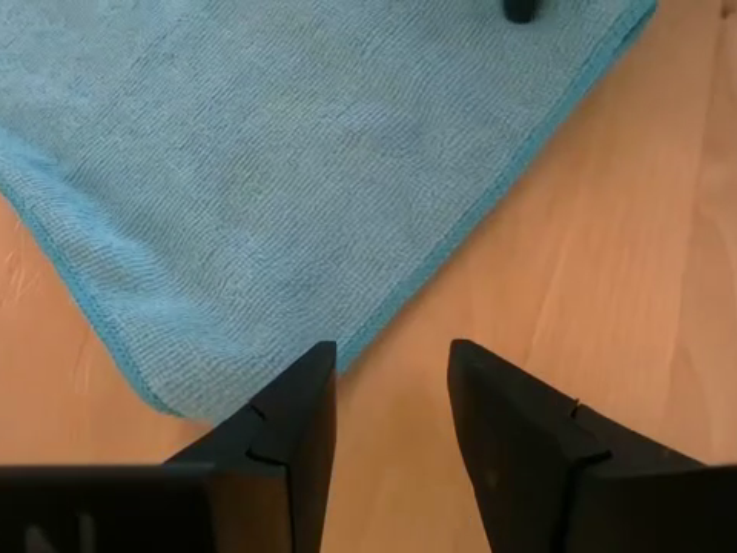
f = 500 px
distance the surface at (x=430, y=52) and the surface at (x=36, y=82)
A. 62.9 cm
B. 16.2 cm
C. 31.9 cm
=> B
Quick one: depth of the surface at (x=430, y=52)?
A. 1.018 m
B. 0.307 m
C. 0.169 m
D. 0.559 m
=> C
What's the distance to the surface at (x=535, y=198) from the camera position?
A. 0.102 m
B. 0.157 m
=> B
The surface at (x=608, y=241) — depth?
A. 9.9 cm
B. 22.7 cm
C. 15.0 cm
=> C
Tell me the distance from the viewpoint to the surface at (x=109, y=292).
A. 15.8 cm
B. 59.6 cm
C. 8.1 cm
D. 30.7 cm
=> A
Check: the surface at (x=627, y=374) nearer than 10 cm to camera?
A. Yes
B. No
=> B
